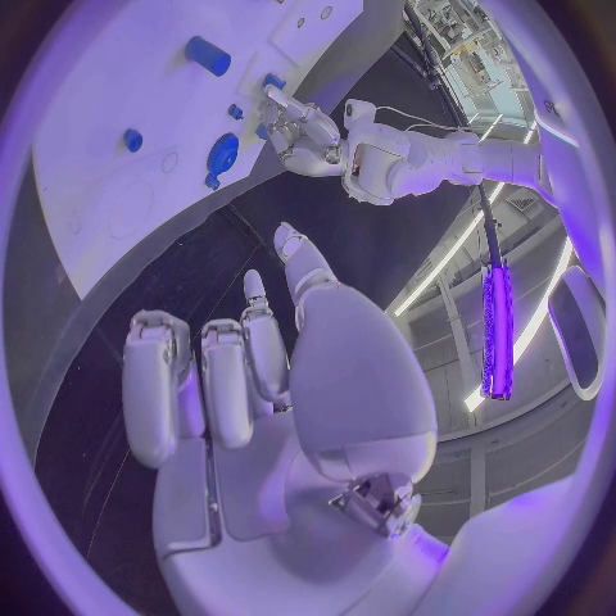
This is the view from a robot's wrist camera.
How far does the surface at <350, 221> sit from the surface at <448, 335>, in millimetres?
2275
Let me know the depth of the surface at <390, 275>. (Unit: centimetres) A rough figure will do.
121
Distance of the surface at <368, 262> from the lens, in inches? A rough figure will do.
46
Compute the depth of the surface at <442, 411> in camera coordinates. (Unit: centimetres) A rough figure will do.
187
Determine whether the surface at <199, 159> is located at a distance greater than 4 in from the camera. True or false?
true
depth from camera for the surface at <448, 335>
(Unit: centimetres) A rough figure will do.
205
